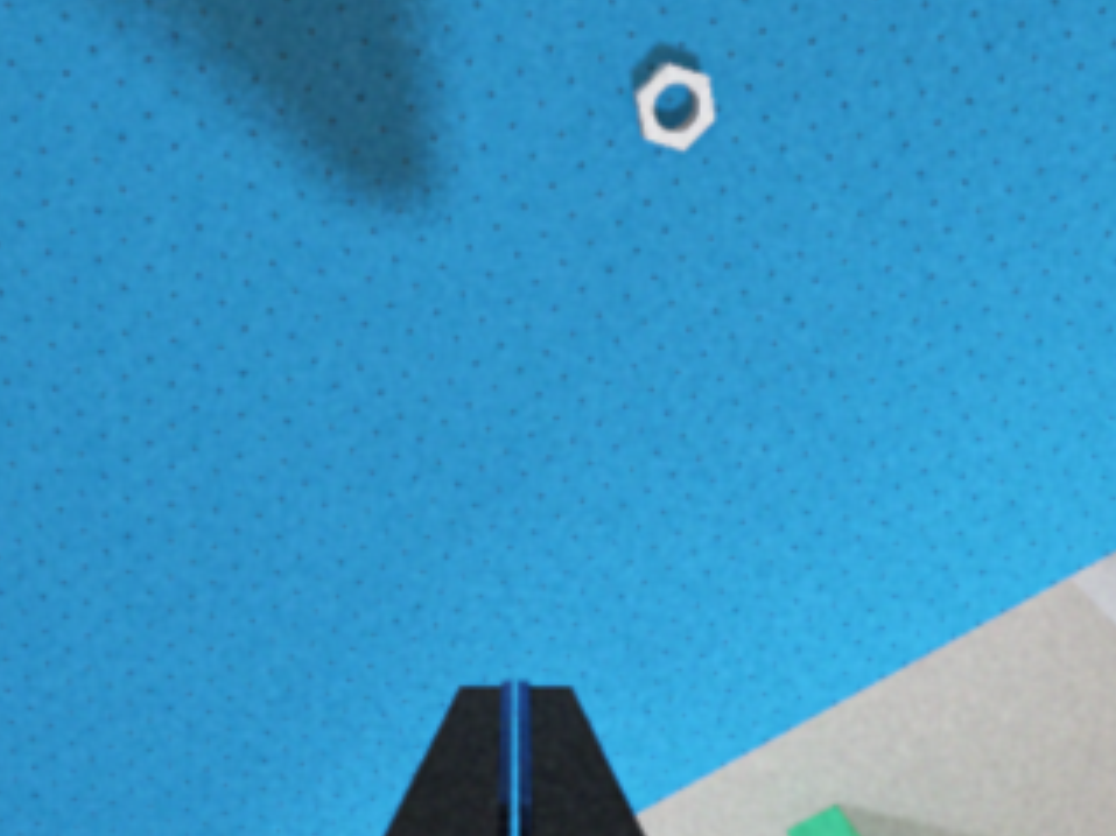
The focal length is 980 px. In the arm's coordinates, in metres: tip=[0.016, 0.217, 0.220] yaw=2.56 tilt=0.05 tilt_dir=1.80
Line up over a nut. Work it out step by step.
Nut: pixel (690, 124)
Spot straight below the gripper: (500, 416)
Offset right in the image ≈ 0.044 m
Offset up in the image ≈ 0.075 m
Image right, in the arm's axes = (cos(yaw), sin(yaw)) = (cos(2.56), sin(2.56)) = (-0.836, 0.549)
Image up, in the arm's axes = (-sin(yaw), cos(yaw)) = (-0.549, -0.836)
Move = offset right × image right + offset up × image up = 0.044 × (-0.836, 0.549) + 0.075 × (-0.549, -0.836) = (-0.078, -0.039) m
Target = tip + move = (0.016, 0.217) + (-0.078, -0.039) = (-0.062, 0.178) m
Distance to move = √((-0.078)² + (-0.039)²) = 0.087 m
Lined up already (within 0.02 m)? 0.087 ≥ 0.02, so no
